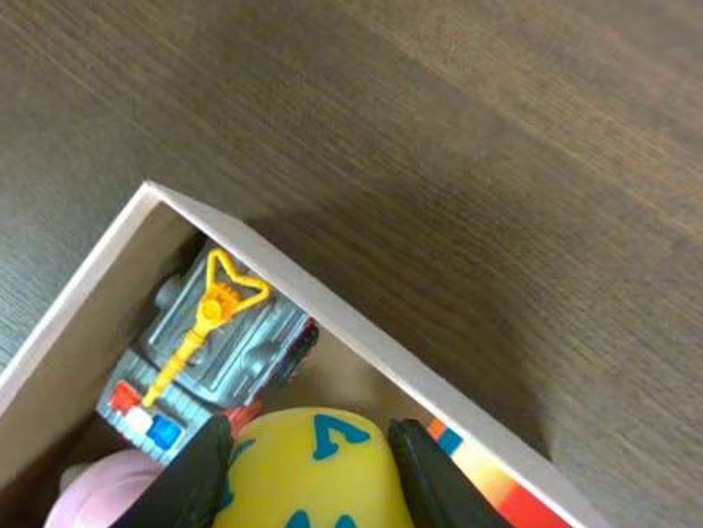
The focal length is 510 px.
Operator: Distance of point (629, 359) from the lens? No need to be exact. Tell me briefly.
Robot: 9 inches from the camera.
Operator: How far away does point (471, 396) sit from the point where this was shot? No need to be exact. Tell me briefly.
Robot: Depth: 10 inches.
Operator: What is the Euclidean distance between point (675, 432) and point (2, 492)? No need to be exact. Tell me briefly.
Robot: Roughly 12 inches in a straight line.
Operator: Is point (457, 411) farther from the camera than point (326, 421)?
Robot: Yes.
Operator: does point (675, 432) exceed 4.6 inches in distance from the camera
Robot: Yes.
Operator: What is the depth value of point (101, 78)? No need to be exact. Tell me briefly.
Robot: Close to 10 inches.
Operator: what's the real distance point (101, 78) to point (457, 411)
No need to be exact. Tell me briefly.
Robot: I get 9 inches.
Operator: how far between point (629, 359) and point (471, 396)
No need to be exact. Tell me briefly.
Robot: About 3 inches, straight-line.
